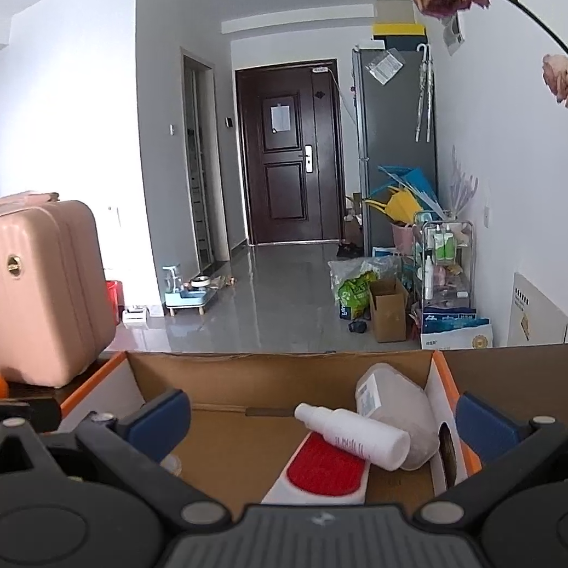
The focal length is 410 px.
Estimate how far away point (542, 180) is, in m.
1.072
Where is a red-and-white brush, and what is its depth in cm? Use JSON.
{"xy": [323, 472], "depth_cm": 24.6}
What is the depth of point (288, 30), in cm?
390.7
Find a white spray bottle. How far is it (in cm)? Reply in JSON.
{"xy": [354, 435], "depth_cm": 26.8}
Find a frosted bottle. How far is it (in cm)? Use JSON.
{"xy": [395, 412], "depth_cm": 30.0}
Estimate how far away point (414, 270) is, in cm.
221.5
